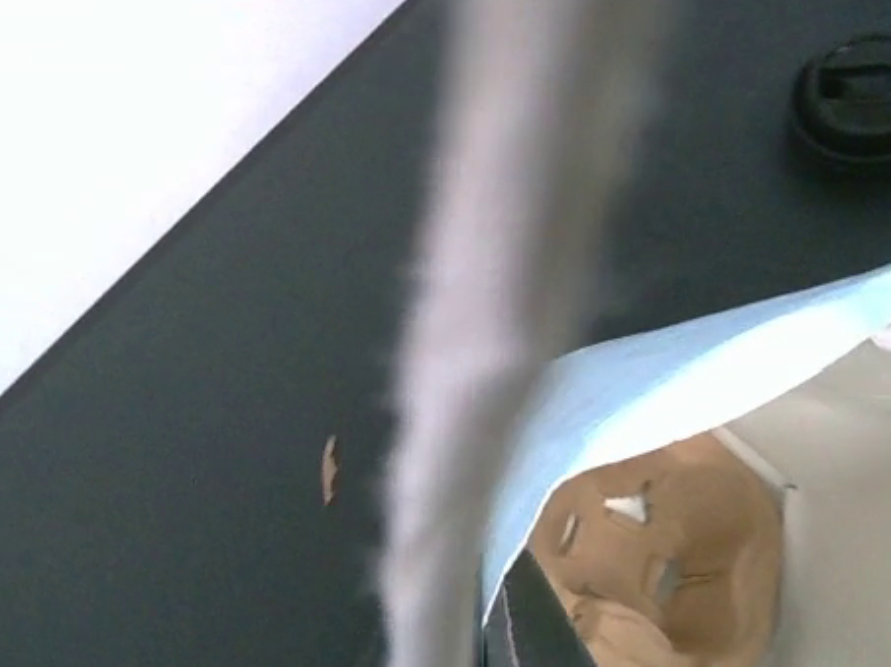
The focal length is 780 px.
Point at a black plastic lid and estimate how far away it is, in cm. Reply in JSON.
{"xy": [872, 101], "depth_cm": 43.2}
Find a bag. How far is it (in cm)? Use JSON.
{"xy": [807, 512], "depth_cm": 34.1}
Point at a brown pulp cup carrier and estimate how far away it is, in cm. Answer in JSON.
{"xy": [657, 547], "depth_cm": 34.3}
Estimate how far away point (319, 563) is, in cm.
40.8
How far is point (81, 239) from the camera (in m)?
0.555
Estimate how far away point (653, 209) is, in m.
0.481
